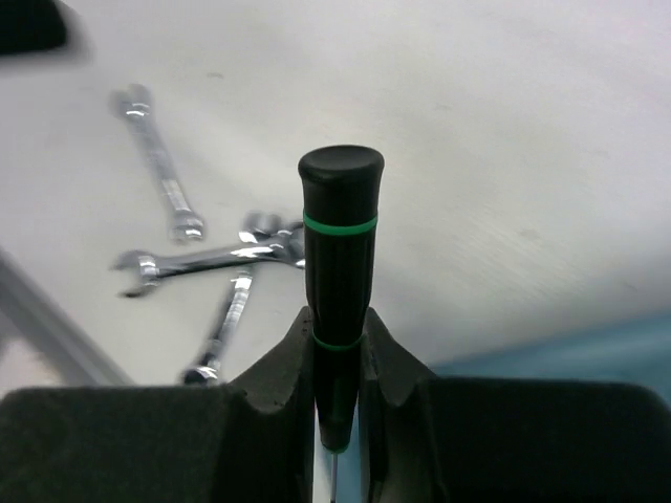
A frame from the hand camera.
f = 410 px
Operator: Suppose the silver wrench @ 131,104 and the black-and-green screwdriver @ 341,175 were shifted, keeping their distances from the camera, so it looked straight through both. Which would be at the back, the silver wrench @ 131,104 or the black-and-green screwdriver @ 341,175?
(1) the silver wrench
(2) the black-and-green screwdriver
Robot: 1
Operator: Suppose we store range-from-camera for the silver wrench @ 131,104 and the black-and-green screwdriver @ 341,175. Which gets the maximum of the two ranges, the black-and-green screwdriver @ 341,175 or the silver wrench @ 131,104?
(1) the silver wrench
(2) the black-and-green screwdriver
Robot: 1
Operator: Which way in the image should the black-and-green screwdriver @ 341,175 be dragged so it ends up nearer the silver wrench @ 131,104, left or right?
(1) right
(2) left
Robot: 2
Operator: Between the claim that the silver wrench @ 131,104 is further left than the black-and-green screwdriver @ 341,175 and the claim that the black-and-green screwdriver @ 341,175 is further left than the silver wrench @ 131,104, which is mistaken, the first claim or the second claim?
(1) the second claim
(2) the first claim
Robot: 1
